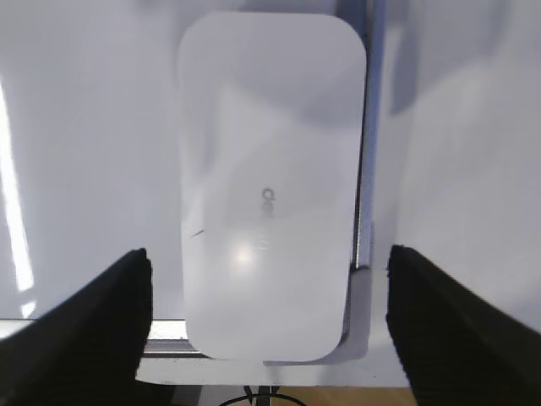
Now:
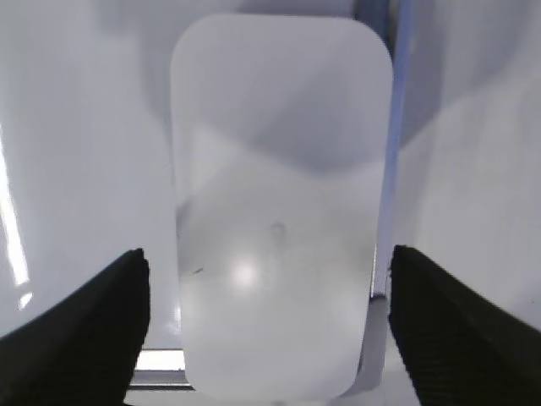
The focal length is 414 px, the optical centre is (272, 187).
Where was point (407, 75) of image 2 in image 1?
[384, 68]
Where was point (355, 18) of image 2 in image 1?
[336, 15]
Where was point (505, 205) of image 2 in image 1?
[479, 187]
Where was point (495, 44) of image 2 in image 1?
[463, 40]
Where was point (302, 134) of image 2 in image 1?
[287, 112]
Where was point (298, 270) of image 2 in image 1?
[286, 233]
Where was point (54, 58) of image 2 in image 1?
[76, 53]
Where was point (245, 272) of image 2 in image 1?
[239, 236]
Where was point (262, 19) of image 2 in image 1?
[253, 15]
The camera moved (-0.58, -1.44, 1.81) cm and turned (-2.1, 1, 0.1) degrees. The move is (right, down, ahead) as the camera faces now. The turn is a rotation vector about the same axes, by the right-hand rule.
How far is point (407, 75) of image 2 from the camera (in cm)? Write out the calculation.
Match in image 1: (384, 68)
Lens distortion: small
Corrected for the turn = (384, 68) rotated by (2.1, -1, -0.1) degrees = (377, 52)
Parallax in x = 377 - 407 = -30 px
Pixels from centre = 377 - 272 = 105 px
Depth = (focal length × move right - pixels from centre × move ahead) / parallax = (414 × (-0.58) - 105 × 1.81) / (-30) = (-240.12 - 190.05) / (-30) = -430.17 / (-30) = 14.3 cm
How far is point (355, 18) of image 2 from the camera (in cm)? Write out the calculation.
Match in image 1: (336, 15)
Lens distortion: small
Corrected for the turn = (336, 15) rotated by (2.1, -1, -0.1) degrees = (329, -3)
Parallax in x = 329 - 355 = -26 px
Pixels from centre = 329 - 272 = 57 px
Depth = (focal length × move right - pixels from centre × move ahead) / parallax = (414 × (-0.58) - 57 × 1.81) / (-26) = (-240.12 - 103.17) / (-26) = -343.29 / (-26) = 13.2 cm
